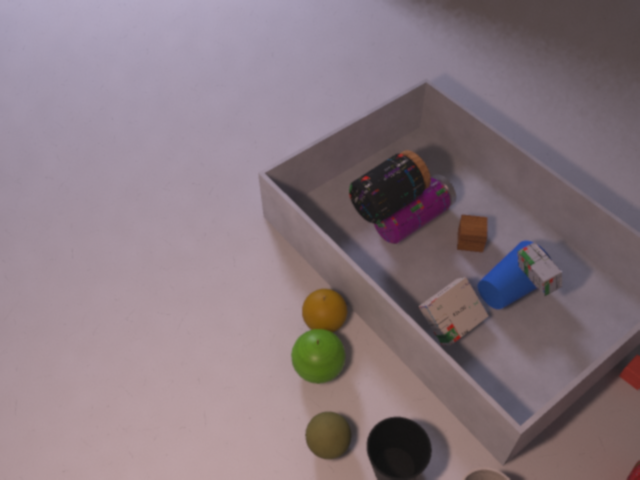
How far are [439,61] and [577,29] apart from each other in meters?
0.357

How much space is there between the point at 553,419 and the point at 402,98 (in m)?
0.641

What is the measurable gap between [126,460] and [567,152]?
0.997m

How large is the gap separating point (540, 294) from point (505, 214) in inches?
7.08

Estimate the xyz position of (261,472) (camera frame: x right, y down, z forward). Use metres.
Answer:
(-0.084, 0.336, 0.982)

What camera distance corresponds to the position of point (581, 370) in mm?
1069

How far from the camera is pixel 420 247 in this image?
1.222 metres

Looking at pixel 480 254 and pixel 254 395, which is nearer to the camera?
pixel 254 395

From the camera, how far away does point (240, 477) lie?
3.210 feet

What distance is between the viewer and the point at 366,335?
1117mm

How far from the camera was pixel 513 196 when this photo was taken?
1283 mm

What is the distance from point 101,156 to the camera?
1380 mm

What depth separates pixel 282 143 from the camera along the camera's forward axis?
1.394 meters

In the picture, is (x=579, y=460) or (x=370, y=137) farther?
(x=370, y=137)

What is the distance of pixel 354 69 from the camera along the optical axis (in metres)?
1.536

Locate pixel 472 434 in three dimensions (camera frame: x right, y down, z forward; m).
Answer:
(0.227, 0.289, 1.012)
